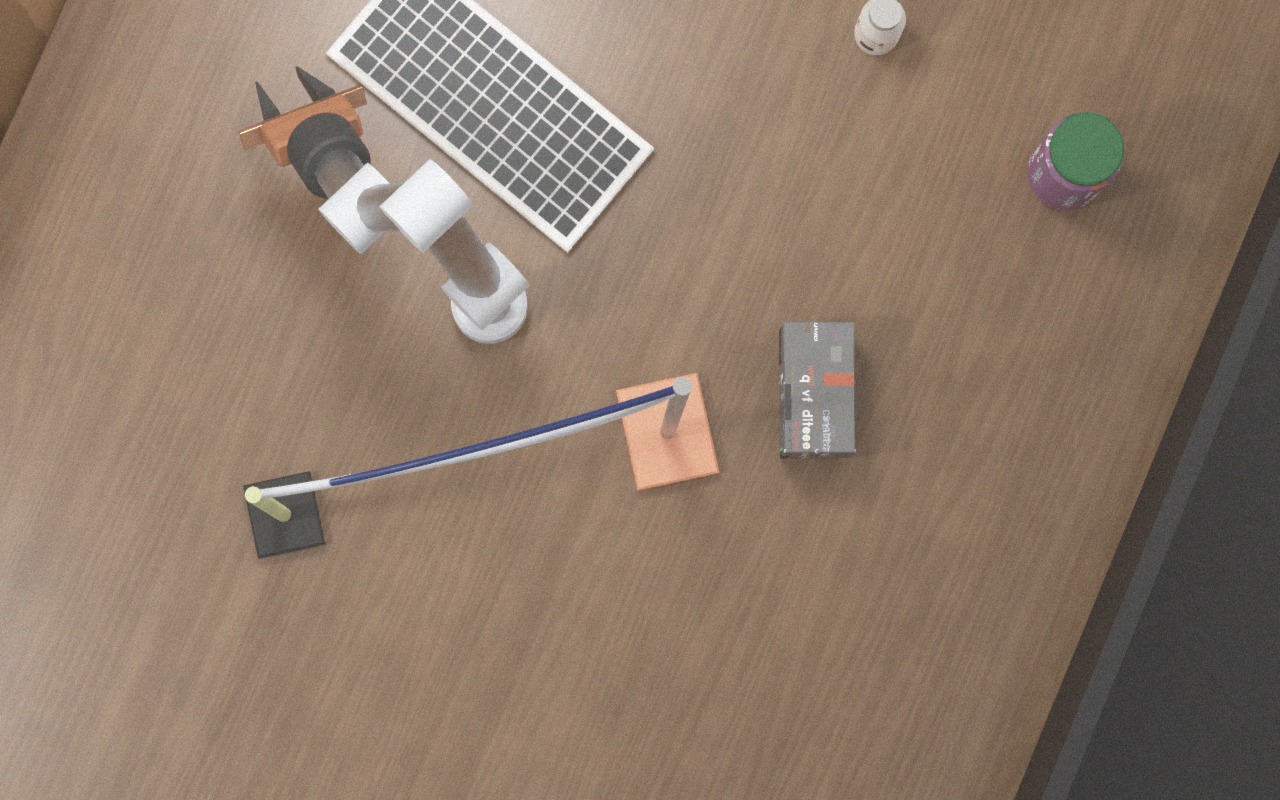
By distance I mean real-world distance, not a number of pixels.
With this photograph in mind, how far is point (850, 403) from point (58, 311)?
75.9 cm

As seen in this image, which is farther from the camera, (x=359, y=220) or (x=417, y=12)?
(x=417, y=12)

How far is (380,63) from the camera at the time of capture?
10.013 feet

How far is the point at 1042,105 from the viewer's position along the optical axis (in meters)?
3.078

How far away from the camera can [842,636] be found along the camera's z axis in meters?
3.025

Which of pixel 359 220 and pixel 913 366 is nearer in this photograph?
pixel 359 220

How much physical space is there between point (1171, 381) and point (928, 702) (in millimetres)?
386

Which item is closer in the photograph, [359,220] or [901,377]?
[359,220]

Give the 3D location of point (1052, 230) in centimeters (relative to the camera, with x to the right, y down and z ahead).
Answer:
(39.7, -16.3, 306.6)

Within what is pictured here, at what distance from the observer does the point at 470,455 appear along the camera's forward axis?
2801 mm

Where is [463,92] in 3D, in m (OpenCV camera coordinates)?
(-0.169, -0.294, 3.051)

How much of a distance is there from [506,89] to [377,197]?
0.336m

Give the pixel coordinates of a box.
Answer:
[817, 390]

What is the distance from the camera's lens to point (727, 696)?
118.82 inches

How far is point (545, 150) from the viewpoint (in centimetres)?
304.7

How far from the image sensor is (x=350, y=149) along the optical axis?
2852 millimetres

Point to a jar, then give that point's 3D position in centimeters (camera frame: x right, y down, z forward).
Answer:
(1076,160), at (40.1, -22.0, 293.1)

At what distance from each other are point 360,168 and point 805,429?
1.597 feet

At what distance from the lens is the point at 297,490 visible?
2.760m
